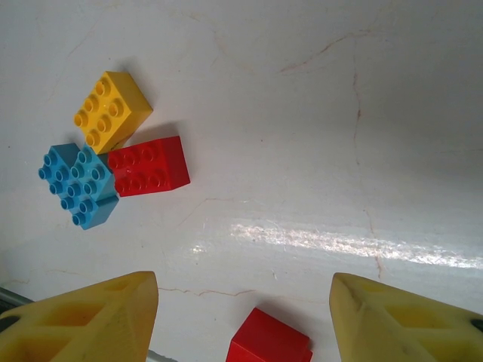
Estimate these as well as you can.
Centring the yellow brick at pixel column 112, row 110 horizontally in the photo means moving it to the right.
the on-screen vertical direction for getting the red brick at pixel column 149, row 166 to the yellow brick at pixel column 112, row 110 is up
